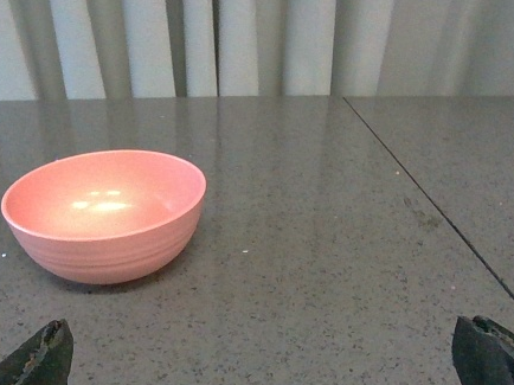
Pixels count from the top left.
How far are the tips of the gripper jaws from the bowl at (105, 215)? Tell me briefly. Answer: 311 mm from the fingertips.
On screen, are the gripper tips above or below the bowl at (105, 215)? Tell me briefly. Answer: In the image, the gripper tips are below the bowl at (105, 215).
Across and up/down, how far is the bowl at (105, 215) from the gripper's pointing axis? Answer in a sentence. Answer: Go 96 mm to the left and 122 mm down.
